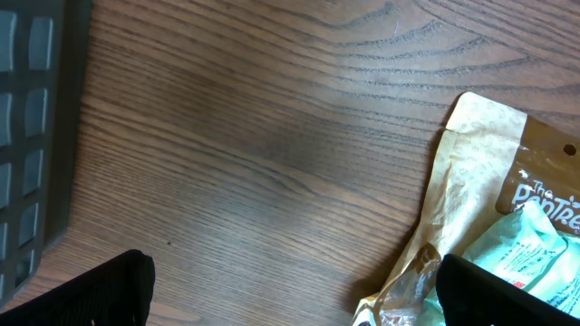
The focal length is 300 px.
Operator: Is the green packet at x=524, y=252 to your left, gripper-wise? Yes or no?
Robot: no
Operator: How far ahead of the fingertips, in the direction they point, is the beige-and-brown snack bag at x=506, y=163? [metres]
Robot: Estimated 0.098 m.
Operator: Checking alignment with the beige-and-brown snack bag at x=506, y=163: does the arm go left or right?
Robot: That's right.
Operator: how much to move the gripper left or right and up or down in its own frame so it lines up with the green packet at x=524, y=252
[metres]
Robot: It's 0.128 m to the right and 0.041 m down.
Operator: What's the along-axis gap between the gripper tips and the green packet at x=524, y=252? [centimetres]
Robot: I'd say 5.1 cm.
